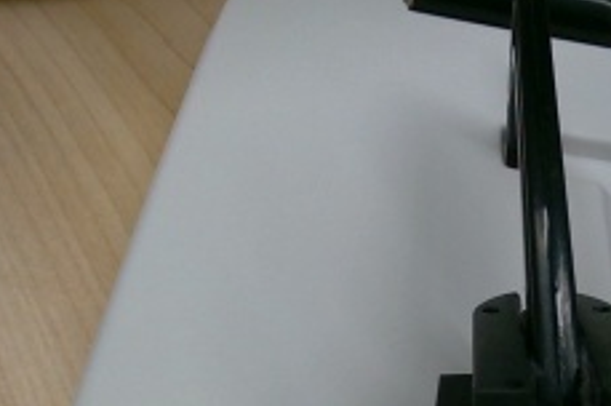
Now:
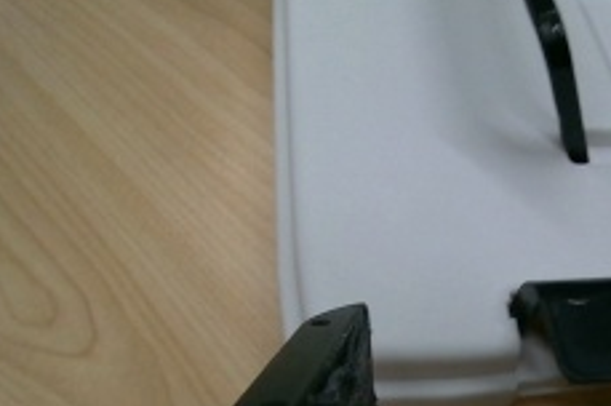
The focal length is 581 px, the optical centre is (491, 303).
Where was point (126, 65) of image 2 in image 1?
[52, 186]
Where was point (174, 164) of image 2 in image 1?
[65, 349]
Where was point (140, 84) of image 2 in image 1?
[60, 217]
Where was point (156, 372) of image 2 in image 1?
out of view
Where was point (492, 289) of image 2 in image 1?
out of view
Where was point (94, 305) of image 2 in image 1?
out of view
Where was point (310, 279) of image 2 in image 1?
out of view
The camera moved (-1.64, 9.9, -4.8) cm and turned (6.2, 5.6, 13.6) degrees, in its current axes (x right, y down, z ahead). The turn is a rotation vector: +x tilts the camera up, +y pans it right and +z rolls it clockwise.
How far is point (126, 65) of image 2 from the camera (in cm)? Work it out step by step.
Same point in image 1: (52, 186)
Lens distortion: small
Without the rotation = (52, 186) rotated by (-6.2, -5.6, -13.6) degrees = (-50, 364)
Disparity in y = 364 - 65 = 299 px
Pixels from centre = 364 - 303 = 61 px
Depth = (focal length × move down - pixels from centre × move ahead) / disparity = (581 × 9.9 - 61 × (-4.8)) / 299 = (5751.9 - (-292.8)) / 299 = 6044.7 / 299 = 20.2 cm
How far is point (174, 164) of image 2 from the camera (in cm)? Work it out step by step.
Same point in image 1: (65, 349)
Lens distortion: small
Without the rotation = (65, 349) rotated by (-6.2, -5.6, -13.6) degrees = (-8, 537)
Disparity in y = 537 - 164 = 373 px
Pixels from centre = 537 - 303 = 234 px
Depth = (focal length × move down - pixels from centre × move ahead) / disparity = (581 × 9.9 - 234 × (-4.8)) / 373 = (5751.9 - (-1123.2)) / 373 = 6875.1 / 373 = 18.4 cm
